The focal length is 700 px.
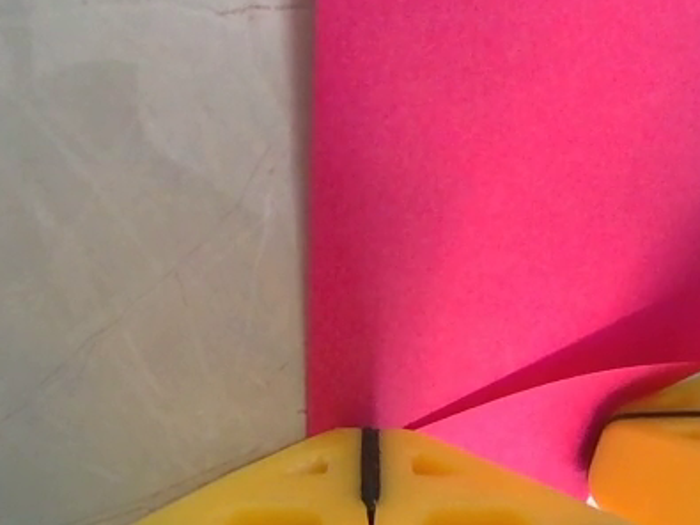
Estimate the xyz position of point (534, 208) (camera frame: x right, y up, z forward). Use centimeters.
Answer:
(2.5, 0.7, 9.3)

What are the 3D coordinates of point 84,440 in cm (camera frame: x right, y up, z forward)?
(-2.7, -1.8, 7.3)

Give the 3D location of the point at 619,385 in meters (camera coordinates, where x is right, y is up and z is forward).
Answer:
(0.048, -0.022, 0.125)

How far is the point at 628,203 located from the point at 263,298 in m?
0.059

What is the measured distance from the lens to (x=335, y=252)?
0.259 feet

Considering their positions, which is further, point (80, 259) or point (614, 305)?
point (614, 305)

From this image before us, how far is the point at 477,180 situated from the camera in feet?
0.280

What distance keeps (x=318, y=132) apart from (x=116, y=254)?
0.076 feet

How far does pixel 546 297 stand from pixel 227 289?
50 millimetres

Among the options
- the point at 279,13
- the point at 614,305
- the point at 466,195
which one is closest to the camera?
the point at 279,13

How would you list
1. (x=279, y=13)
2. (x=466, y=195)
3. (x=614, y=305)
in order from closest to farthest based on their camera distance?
1. (x=279, y=13)
2. (x=466, y=195)
3. (x=614, y=305)

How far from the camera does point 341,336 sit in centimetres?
8.5

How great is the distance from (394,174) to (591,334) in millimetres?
53

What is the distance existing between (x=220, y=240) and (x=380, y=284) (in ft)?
0.072

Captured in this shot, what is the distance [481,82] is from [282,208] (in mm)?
28

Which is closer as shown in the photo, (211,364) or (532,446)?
(211,364)

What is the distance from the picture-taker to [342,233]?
0.078 m

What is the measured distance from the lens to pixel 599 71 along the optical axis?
0.290ft

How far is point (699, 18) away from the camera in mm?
94

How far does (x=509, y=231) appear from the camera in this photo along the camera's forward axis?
0.092m

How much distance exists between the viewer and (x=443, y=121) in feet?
0.258

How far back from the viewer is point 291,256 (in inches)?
3.00
